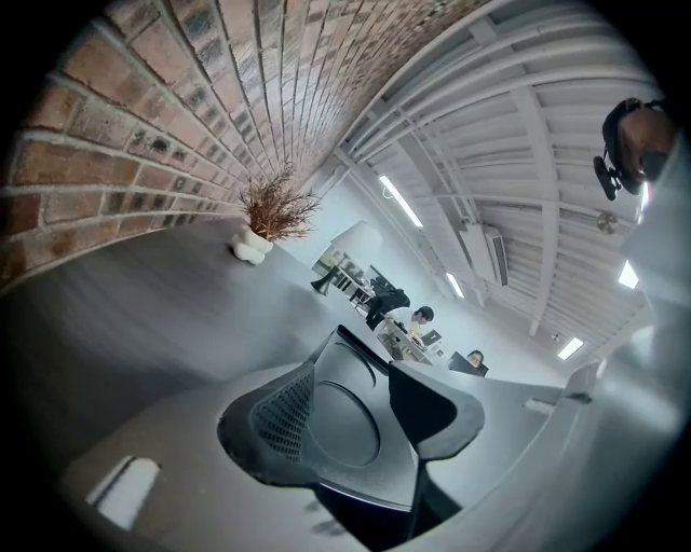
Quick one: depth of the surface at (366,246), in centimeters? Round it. 67 centimeters
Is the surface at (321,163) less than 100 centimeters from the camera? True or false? false
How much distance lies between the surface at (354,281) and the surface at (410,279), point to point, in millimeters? 2016 millimeters
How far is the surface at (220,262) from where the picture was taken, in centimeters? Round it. 30 centimeters
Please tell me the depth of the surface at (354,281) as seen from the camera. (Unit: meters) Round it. 3.50 meters
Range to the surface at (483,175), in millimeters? 1561 millimeters
